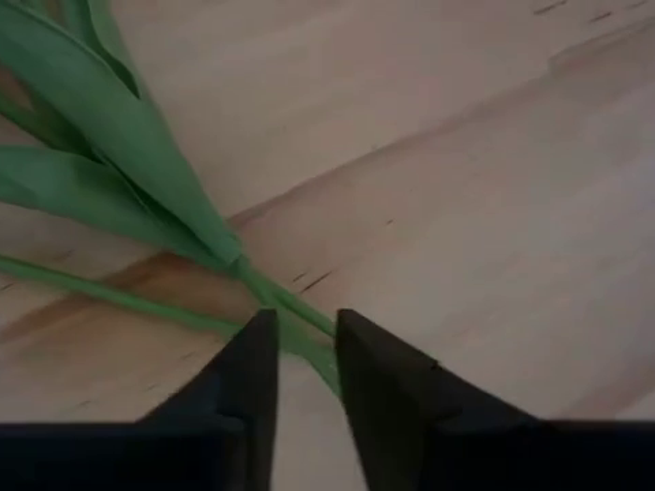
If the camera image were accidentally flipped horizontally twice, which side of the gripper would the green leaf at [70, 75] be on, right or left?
left
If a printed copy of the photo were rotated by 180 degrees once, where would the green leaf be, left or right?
right
